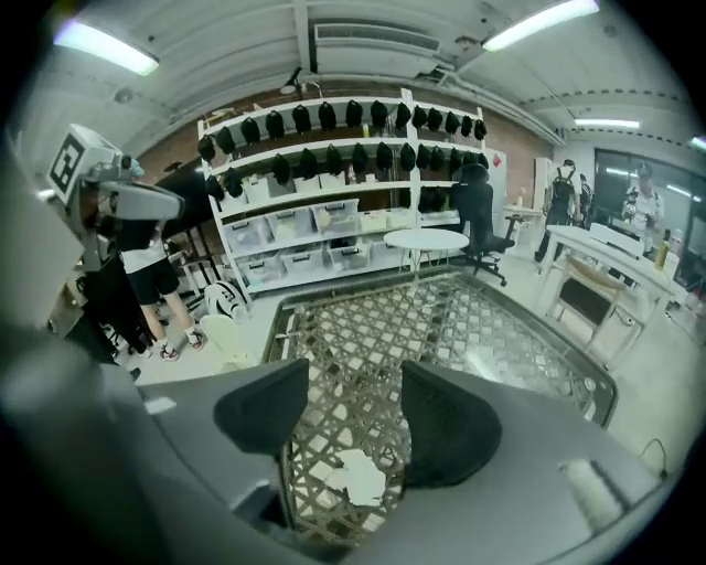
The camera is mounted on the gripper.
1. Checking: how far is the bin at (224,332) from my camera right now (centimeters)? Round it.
53 cm.
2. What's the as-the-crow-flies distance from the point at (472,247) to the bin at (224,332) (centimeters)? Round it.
198 cm.
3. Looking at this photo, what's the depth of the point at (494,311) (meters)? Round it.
0.35 m.
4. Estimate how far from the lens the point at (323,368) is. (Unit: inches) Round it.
12 in.
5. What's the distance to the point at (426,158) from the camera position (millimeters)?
1321 mm.
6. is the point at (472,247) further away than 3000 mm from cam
Nope.
